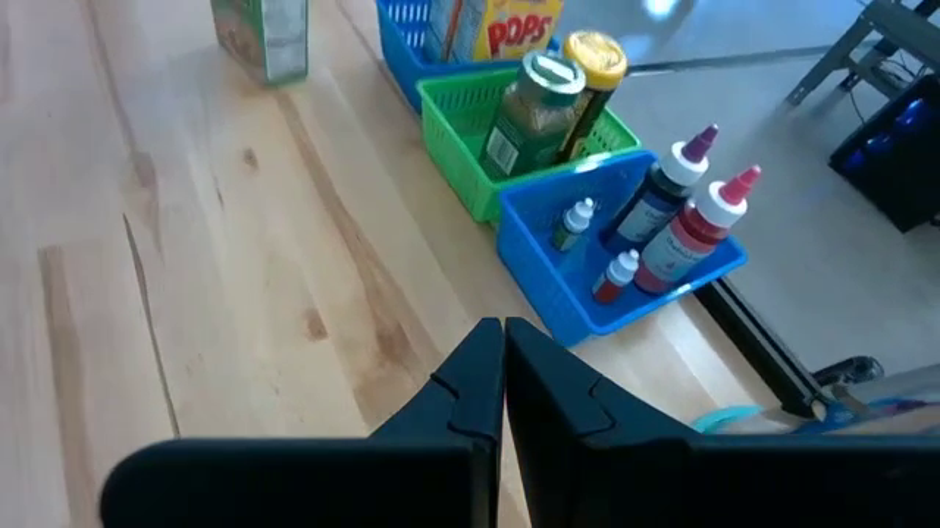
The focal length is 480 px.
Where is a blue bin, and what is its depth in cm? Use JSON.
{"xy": [555, 276], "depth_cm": 28.7}
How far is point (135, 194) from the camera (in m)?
0.307
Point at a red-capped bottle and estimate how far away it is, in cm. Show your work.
Position in the image: (693, 233)
Edges: (639, 288), (759, 168)
Apparent size = √((759 - 639)² + (288 - 168)²) = 170 px
True size ≈ 11.7 cm
Depth = focal length · true size / apparent size = 480 · 11.7 / 170 = 33.0 cm
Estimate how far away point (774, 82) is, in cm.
260.9
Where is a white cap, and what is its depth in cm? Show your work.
Position in the image: (624, 264)
Edges: (611, 280), (638, 253)
Apparent size = √((638 - 611)² + (280 - 253)²) = 38 px
True size ≈ 2.5 cm
Depth = focal length · true size / apparent size = 480 · 2.5 / 38 = 31.6 cm
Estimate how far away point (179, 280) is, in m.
0.282
